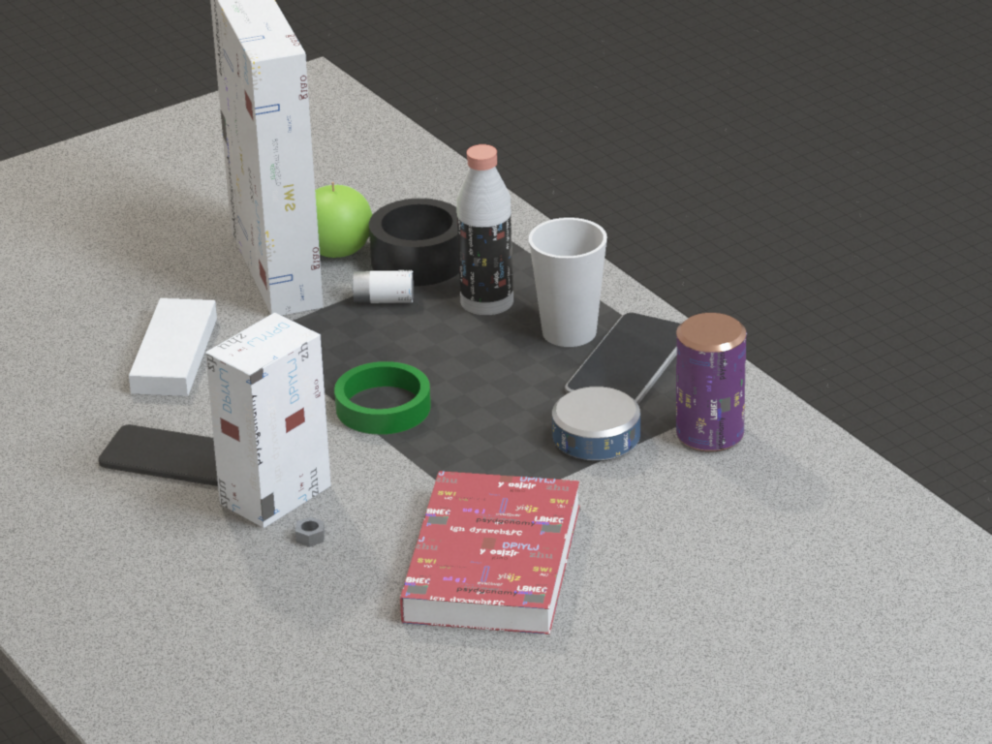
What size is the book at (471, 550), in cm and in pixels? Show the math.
Actual size ≈ 13.8 cm
Opposite edges: (416, 546), (566, 557)
Size in the image = √((566 - 416)² + (557 - 546)²) = 150 px
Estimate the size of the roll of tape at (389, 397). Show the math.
Actual size ≈ 9.3 cm
Opposite edges: (335, 400), (429, 395)
Size in the image = √((429 - 335)² + (400 - 395)²) = 94 px
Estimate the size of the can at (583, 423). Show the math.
Actual size ≈ 8.4 cm
Opposite edges: (552, 423), (639, 423)
Size in the image = 639 - 552 = 87 px
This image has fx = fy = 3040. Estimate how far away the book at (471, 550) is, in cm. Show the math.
Distance from the camera = focal length × actual size / size in the image = 3040 × 13.8 / 150 = 279.7 cm
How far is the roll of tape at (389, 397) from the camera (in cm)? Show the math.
Distance from the camera = focal length × actual size / size in the image = 3040 × 9.3 / 94 = 300.8 cm
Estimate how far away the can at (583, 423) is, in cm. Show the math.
Distance from the camera = focal length × actual size / size in the image = 3040 × 8.4 / 87 = 293.5 cm
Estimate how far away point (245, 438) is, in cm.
280.1
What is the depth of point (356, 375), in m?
3.020
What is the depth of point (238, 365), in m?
2.764
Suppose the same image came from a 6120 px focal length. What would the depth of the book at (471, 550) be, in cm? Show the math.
Distance from the camera = focal length × actual size / size in the image = 6120 × 13.8 / 150 = 563.0 cm
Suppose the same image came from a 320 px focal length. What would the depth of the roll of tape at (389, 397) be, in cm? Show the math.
Distance from the camera = focal length × actual size / size in the image = 320 × 9.3 / 94 = 31.7 cm
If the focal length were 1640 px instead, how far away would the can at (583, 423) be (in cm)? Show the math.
Distance from the camera = focal length × actual size / size in the image = 1640 × 8.4 / 87 = 158.3 cm
